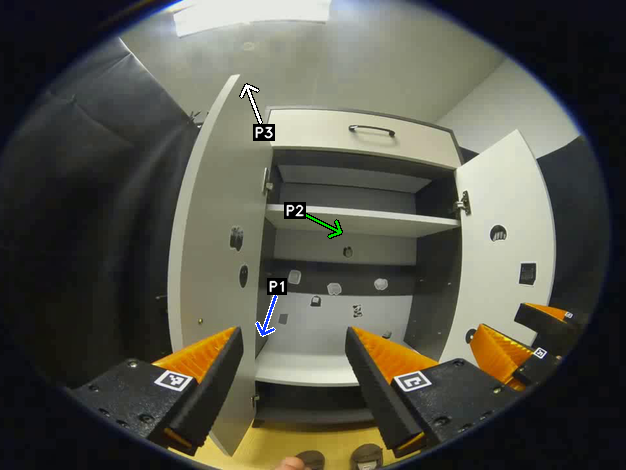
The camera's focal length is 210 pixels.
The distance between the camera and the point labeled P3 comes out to 23.7 centimetres.
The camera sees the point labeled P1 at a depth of 55.8 centimetres.
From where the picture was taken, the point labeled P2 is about 67.2 centimetres away.
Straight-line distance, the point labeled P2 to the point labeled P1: 44.3 centimetres.
